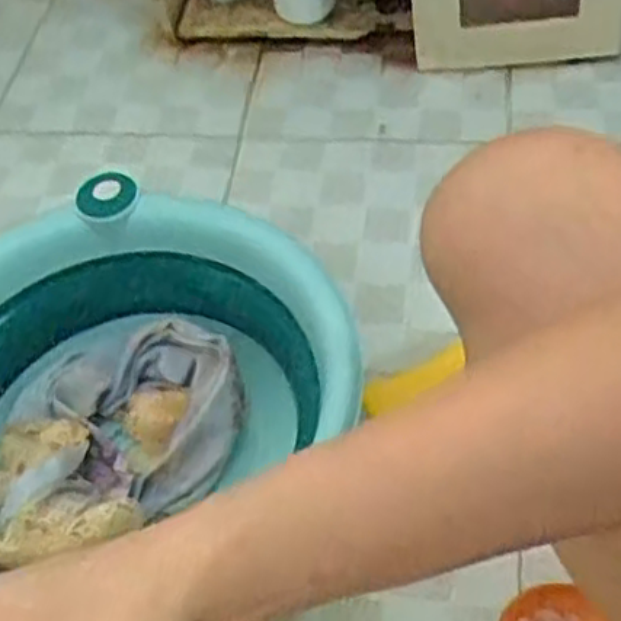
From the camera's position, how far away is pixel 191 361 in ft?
2.58

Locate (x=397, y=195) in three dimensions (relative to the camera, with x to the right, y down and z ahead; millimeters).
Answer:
(88, -117, 931)

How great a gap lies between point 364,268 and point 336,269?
0.04 m

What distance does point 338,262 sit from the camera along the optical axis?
0.93m

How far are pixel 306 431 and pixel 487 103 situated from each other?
49.6 cm

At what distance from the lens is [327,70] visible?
105.1 centimetres

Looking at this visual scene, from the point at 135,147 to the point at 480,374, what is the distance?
0.78m

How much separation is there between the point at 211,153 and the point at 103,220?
0.27m

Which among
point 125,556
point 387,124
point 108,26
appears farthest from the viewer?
point 108,26

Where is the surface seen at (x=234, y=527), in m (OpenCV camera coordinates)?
(-0.023, 0.067, 0.294)

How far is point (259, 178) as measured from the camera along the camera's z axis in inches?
37.83

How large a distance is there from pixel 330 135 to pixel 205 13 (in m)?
0.24

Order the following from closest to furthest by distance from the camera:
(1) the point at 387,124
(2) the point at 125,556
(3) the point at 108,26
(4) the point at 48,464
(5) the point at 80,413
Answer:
(2) the point at 125,556, (4) the point at 48,464, (5) the point at 80,413, (1) the point at 387,124, (3) the point at 108,26

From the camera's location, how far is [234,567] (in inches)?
11.51

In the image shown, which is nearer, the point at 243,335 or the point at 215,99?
the point at 243,335

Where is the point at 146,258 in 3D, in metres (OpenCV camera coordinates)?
(-0.137, -0.044, 0.780)

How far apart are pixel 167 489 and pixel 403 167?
413mm

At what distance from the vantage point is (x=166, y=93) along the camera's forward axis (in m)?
1.05

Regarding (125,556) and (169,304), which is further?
(169,304)

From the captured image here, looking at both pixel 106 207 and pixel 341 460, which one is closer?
pixel 341 460

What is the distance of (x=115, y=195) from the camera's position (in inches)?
30.48

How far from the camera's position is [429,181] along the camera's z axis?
0.94m

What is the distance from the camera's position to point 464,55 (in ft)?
3.31
